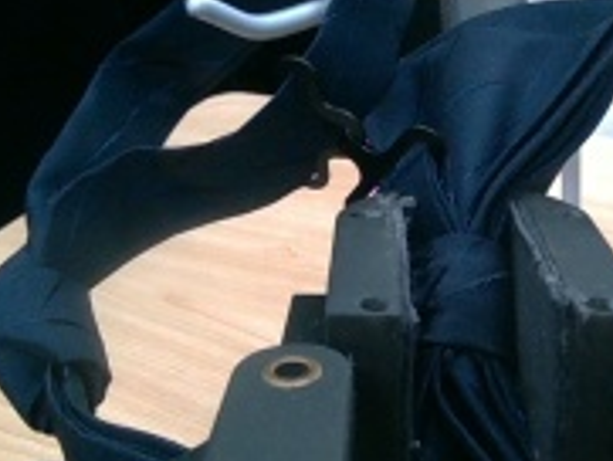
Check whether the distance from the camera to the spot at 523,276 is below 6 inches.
Yes
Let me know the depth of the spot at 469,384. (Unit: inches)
It's roughly 3.6 inches from the lens.
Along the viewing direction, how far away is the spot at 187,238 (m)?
Estimated at 0.465 metres.
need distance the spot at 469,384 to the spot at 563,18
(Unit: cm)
Around 6.2 centimetres, point to point.
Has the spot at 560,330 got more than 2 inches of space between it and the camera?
Yes
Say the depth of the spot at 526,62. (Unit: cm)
Its depth is about 11.5 centimetres.
